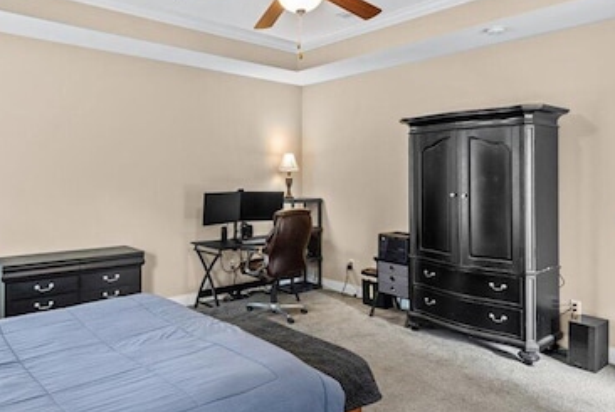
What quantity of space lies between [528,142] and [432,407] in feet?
6.82

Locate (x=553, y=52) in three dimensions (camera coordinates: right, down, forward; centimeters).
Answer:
(205, -130, 440)

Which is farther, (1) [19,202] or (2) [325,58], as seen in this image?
(2) [325,58]

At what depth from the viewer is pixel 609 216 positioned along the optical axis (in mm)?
4203

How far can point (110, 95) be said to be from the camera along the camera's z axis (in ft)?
15.3

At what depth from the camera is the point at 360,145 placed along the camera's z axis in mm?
5940

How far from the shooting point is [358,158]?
5975mm

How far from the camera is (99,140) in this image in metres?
4.62

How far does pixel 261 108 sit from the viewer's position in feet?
19.8

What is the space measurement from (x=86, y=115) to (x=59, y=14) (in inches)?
39.2

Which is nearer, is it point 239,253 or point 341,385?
point 341,385

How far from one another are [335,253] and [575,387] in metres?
3.07

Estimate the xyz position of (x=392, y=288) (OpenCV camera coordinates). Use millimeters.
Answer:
(835, 820, 5254)

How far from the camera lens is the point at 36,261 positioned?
3.93m

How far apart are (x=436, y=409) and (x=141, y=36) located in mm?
3760

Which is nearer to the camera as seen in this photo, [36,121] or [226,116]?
[36,121]

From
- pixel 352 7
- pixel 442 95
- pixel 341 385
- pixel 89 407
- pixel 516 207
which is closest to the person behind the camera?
pixel 89 407

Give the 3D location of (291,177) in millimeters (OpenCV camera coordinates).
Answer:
(-224, -379, 6460)

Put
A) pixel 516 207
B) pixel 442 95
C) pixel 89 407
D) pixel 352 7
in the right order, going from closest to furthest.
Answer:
1. pixel 89 407
2. pixel 352 7
3. pixel 516 207
4. pixel 442 95

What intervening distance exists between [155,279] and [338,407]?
11.1 ft

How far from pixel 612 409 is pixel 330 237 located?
3499 millimetres

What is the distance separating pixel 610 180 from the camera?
4166mm

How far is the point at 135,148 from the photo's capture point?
4.88m
